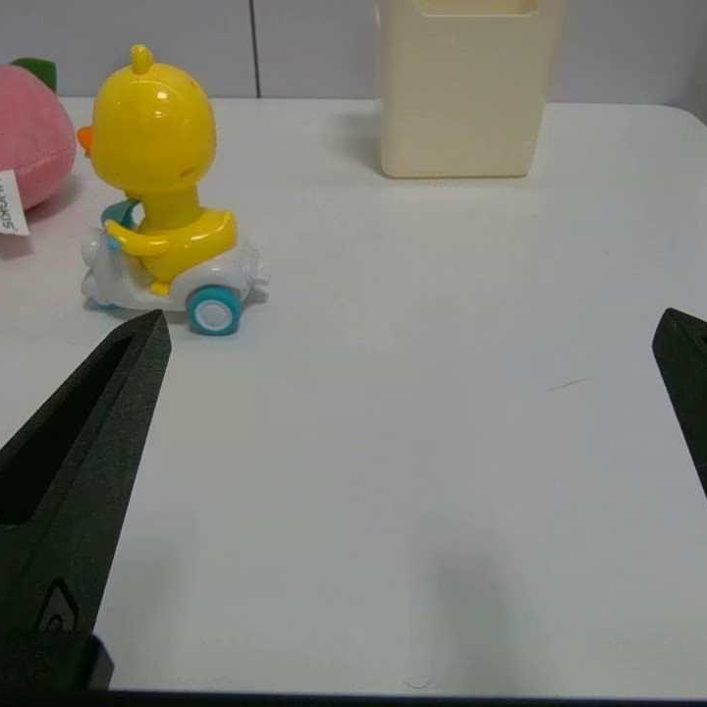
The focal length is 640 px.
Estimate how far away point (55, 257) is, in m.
0.375
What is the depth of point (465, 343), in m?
0.308
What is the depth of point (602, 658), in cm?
18.8
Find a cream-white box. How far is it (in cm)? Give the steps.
Location: (462, 89)
Endpoints: (382, 89), (549, 89)
Span in pixels = 549 - 382 = 167 px
Physical span ≈ 11.2 cm
Distance from the camera = focal length × physical span / span in pixels = 640 × 11.2 / 167 = 42.9 cm
